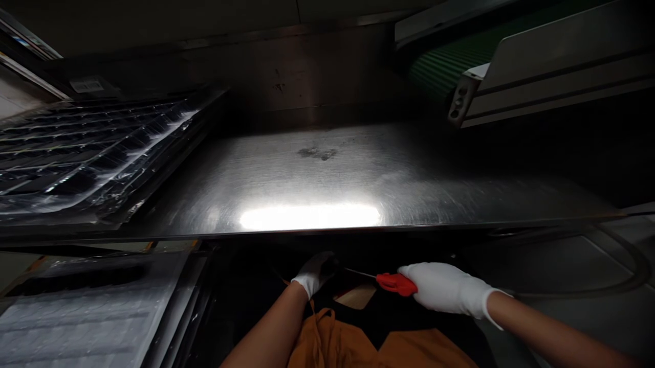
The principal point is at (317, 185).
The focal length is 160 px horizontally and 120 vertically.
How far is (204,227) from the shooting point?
0.266m

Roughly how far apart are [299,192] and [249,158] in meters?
0.191

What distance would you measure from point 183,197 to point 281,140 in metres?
0.277

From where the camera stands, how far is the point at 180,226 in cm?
27.2

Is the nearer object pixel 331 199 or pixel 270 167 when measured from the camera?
pixel 331 199

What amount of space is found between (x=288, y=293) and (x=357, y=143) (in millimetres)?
459

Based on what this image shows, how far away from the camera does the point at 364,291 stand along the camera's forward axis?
423 millimetres

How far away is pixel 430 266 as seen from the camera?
0.287m

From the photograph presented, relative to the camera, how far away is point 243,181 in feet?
1.088

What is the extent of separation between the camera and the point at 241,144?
0.445 m

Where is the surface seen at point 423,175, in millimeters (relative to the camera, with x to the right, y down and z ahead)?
(192, -23, 294)

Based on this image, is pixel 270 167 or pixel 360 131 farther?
pixel 360 131

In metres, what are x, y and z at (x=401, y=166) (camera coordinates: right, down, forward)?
(0.164, -0.049, 0.318)

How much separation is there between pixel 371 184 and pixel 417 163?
4.75 inches

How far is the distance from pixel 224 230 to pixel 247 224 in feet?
0.132

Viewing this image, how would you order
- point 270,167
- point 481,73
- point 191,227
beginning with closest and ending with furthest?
point 481,73
point 191,227
point 270,167

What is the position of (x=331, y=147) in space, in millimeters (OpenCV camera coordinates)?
(32, -117, 385)

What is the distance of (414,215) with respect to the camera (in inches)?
9.50

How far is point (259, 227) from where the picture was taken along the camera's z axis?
0.836ft

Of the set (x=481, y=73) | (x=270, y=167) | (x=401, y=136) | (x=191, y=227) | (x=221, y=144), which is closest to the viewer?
(x=481, y=73)

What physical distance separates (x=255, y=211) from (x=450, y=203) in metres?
0.309

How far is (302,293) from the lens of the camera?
0.343 metres

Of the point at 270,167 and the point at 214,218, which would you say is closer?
the point at 214,218
